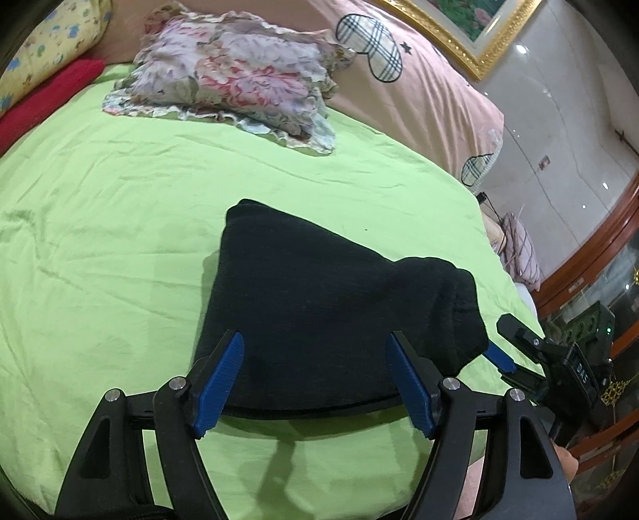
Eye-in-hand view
pixel of the black pants	319,312
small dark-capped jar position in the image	No small dark-capped jar in view.
depth of the point at 113,241	7.0 inches.
Distance (the point at 333,425, the point at 169,170)	13.3 inches.
